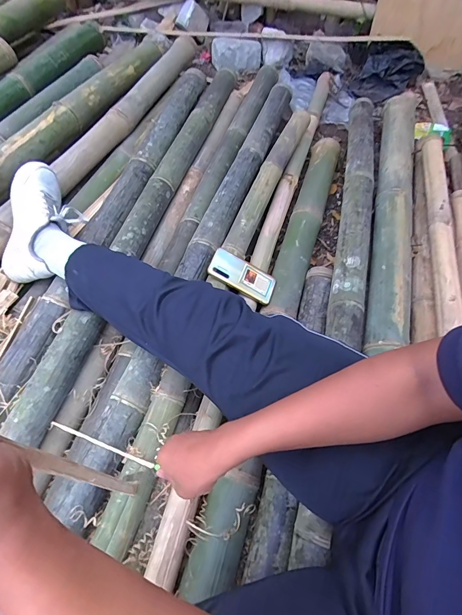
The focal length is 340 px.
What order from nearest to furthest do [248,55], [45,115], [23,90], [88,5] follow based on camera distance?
[45,115] < [23,90] < [248,55] < [88,5]

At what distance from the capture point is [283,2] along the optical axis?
145.5 cm

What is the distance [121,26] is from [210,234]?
1.494m

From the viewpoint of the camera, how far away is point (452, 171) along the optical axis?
1068 millimetres

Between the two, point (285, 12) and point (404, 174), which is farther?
point (285, 12)

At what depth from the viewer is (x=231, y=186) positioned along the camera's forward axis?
0.893 metres

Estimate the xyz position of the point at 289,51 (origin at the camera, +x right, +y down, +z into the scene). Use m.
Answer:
(0.247, -1.085, 1.447)

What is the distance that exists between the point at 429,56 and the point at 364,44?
330mm

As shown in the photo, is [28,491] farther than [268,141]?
No

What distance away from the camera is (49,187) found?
2.662ft

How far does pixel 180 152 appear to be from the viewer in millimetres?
967

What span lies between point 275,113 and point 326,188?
0.292 meters

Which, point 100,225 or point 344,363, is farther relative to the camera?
point 100,225

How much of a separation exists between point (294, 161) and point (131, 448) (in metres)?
0.888

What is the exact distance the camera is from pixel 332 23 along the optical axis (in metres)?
1.458

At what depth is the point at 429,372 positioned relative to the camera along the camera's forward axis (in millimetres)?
337

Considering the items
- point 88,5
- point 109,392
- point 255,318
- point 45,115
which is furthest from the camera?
point 88,5

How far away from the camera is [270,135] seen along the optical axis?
104.2 cm

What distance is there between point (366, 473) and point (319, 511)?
101 millimetres

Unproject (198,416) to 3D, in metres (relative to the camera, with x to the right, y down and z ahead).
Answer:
(-0.061, 0.208, 0.650)

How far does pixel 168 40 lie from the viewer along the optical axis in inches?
58.45

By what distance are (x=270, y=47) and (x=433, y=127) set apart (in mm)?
739

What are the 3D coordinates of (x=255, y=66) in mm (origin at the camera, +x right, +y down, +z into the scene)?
(104, -1011, 1431)
